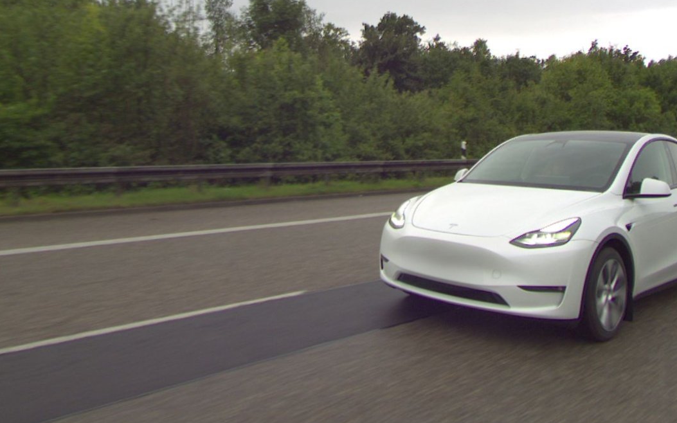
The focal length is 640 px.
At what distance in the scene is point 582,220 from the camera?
5.06 meters

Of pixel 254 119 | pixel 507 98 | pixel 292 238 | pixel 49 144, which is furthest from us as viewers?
pixel 507 98

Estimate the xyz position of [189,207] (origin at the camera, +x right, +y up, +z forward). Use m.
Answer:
(-3.11, 0.07, 13.14)

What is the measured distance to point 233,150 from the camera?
19675 millimetres

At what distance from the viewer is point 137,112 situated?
56.8ft

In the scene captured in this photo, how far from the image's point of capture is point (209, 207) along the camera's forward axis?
511 inches

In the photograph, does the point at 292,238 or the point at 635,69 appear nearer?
the point at 292,238

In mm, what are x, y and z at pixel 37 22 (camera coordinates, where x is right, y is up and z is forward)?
(-7260, 4356, 14521)

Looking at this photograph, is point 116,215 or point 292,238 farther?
point 116,215

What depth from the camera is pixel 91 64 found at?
16250 mm

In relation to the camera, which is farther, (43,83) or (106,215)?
(43,83)

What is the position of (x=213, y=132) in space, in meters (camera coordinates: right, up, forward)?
(-3.94, 2.39, 19.67)

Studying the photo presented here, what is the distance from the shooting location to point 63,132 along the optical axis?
15536 mm

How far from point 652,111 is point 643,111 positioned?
1028mm

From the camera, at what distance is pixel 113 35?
16.0m

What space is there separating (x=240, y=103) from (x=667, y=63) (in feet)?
128

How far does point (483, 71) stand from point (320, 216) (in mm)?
26672

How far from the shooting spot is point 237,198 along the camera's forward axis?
14.2m

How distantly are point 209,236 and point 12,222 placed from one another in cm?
371

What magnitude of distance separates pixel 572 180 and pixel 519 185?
0.63 meters

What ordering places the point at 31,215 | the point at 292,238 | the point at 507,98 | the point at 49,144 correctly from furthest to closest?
1. the point at 507,98
2. the point at 49,144
3. the point at 31,215
4. the point at 292,238

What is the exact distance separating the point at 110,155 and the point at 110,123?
1659 mm

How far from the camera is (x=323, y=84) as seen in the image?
25.2 meters
